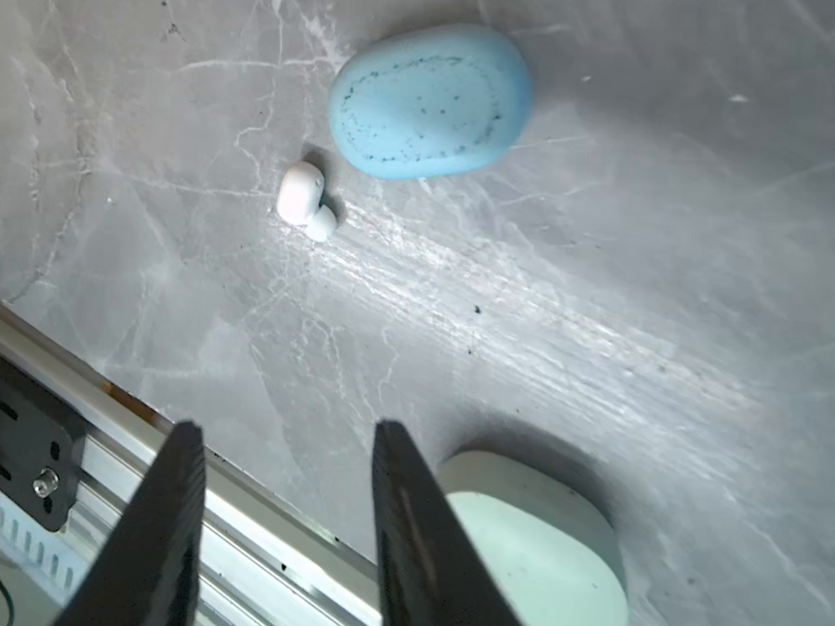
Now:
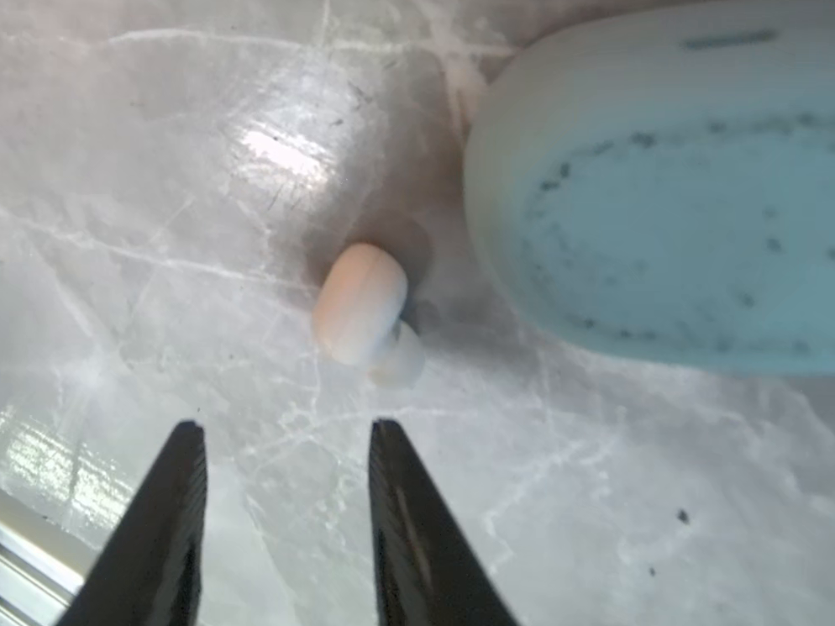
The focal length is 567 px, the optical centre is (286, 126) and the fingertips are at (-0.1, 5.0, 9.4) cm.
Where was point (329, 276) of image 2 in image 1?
[283, 182]
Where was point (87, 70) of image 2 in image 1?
[169, 85]
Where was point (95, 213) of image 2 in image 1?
[169, 166]
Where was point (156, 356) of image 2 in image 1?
[200, 253]
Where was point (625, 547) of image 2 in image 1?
[454, 337]
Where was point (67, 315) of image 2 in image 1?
[151, 234]
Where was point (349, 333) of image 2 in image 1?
[291, 209]
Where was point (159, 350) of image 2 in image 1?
[202, 249]
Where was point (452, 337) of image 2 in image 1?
[352, 216]
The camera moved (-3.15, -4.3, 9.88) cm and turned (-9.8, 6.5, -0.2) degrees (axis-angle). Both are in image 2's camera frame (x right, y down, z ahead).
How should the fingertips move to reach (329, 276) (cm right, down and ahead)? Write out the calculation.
Match in image 1: (283, 182)
Lens distortion: small
Corrected for the turn = (283, 182) rotated by (9.8, -6.5, 0.2) degrees = (218, 85)
Disparity in y = 85 - 276 = -191 px
Pixels from centre = 85 - 126 = -41 px
Depth = (focal length * move down - pixels from centre * move ahead) / disparity = (567 * (-4.3) - (-41) * 9.88) / (-191) = (-2438.1 - (-405.08)) / (-191) = -2033.02 / (-191) = 10.6 cm
Right of the camera ~ 0.8 cm
Down from the camera ~ 2.6 cm
Offset = (right, down, depth) - fingertips = (0.8, 2.6, 10.6) - (-0.1, 5.0, 9.4) = (0.9, -2.4, 1.2) cm
Is that point where the fingertips would close? no
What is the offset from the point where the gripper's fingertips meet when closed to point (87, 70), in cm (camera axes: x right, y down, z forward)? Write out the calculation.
Match in image 1: (169, 85)
Lens distortion: small
Corrected for the turn = (169, 85) rotated by (9.8, -6.5, 0.2) degrees = (96, -18)
Disparity in y = -18 - 70 = -88 px
Pixels from centre = -18 - 126 = -144 px
Depth = (focal length * move down - pixels from centre * move ahead) / disparity = (567 * (-4.3) - (-144) * 9.88) / (-88) = (-2438.1 - (-1422.72)) / (-88) = -1015.38 / (-88) = 11.5 cm
Right of the camera = (x - centre x) * depth / focal length = (87 - 286) * 11.5 / 567 = -4.0 cm
Down from the camera = (y - centre y) * depth / focal length = (70 - 126) * 11.5 / 567 = -1.1 cm
Offset = (right, down, depth) - fingertips = (-4.0, -1.1, 11.5) - (-0.1, 5.0, 9.4) = (-3.9, -6.1, 2.1) cm
Is that point where the fingertips would close? no
